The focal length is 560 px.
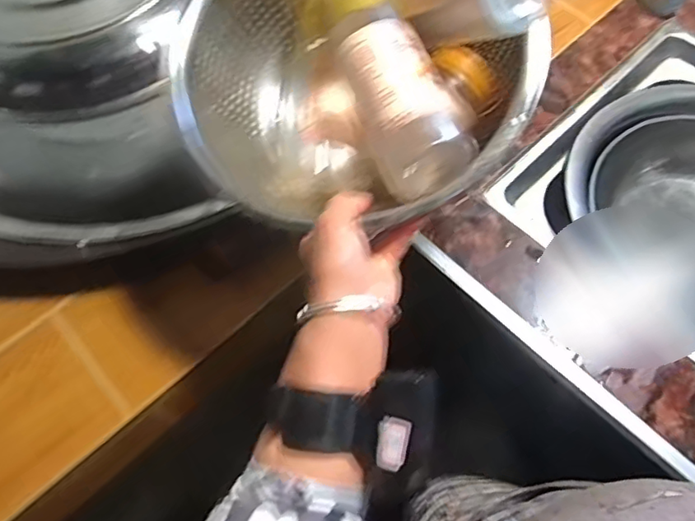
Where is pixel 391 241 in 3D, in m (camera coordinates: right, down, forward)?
(0.034, -0.014, 0.405)

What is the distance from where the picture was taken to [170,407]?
58.9 cm

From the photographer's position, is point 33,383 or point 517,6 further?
point 33,383

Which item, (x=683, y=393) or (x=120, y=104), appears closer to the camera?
(x=683, y=393)

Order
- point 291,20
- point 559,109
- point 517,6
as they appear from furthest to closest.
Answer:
1. point 559,109
2. point 291,20
3. point 517,6

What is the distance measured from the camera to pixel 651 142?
0.697 m

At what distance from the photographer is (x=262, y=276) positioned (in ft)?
1.916

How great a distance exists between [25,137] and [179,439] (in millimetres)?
389

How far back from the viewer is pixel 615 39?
69.6cm

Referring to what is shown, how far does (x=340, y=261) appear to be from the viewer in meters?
0.359

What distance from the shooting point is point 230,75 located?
1.659 ft

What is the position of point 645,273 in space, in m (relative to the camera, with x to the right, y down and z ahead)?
(0.397, 0.017, 0.705)

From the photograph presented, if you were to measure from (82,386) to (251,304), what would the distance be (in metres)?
0.168

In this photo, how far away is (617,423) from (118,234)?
1.829 ft

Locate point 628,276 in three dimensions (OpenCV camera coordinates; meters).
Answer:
(0.382, 0.022, 0.720)

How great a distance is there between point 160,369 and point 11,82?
1.356 ft

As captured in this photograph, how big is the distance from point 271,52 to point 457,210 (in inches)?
9.82

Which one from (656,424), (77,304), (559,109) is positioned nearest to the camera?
(656,424)

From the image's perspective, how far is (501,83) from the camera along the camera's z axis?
0.447 metres

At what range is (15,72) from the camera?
28.09 inches

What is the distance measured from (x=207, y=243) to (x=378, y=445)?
0.317 m

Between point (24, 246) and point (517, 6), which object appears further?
point (24, 246)

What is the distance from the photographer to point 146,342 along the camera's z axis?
0.587 metres
